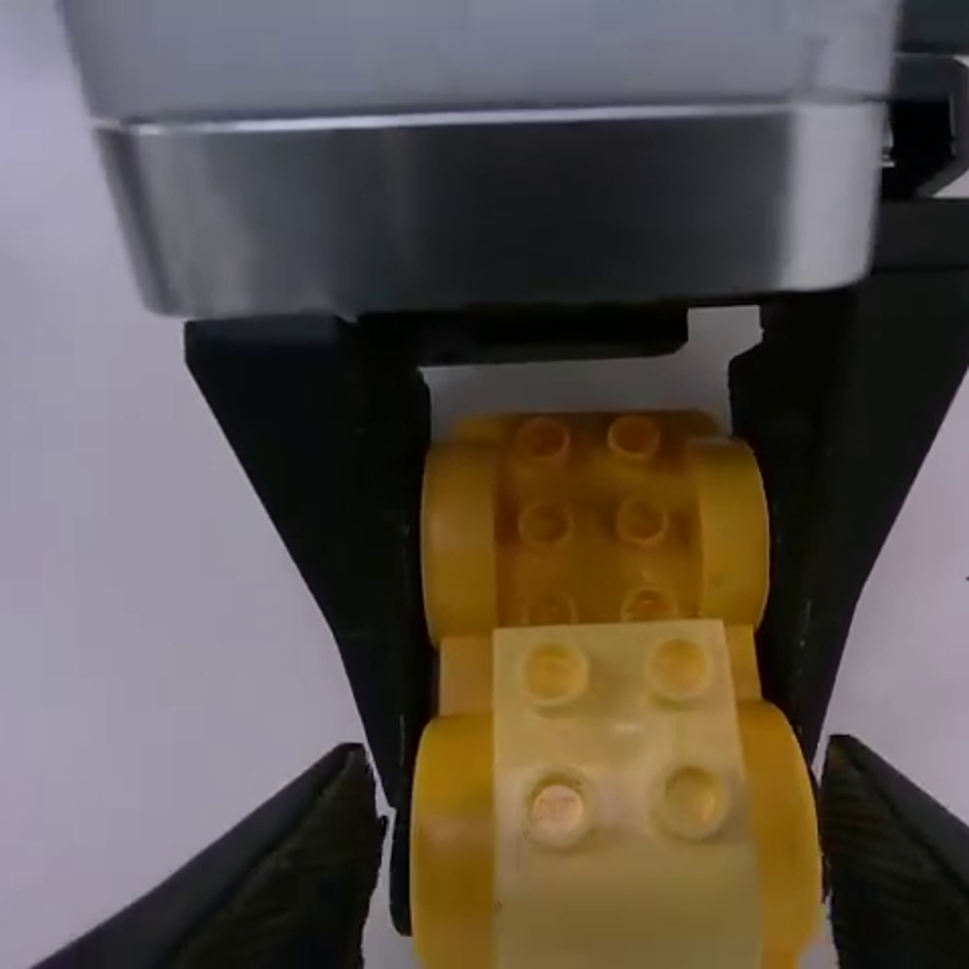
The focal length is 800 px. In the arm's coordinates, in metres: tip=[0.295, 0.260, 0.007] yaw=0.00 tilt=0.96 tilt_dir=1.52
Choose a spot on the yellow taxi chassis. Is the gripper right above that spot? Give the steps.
Yellow taxi chassis: pixel (592, 529)
Where the gripper would land: (598, 786)
Offset right in the picture ≈ 0.000 m
Offset up in the picture ≈ 0.041 m
Picture right, in the arm's axes = (cos(yaw), sin(yaw)) = (cos(0.00), sin(0.00)) = (1.000, 0.000)
Picture up, in the arm's axes = (-sin(yaw), cos(yaw)) = (0.000, 1.000)
Move = offset right × picture right + offset up × picture up = 0.000 × (1.000, 0.000) + 0.041 × (0.000, 1.000) = (0.000, 0.041) m
Goal = tip + move = (0.295, 0.260) + (0.000, 0.041) = (0.295, 0.301) m
Distance to move = √(0.000² + 0.041²) = 0.041 m
Lined up (within 0.02 m)? 0.041 ≥ 0.02, so no
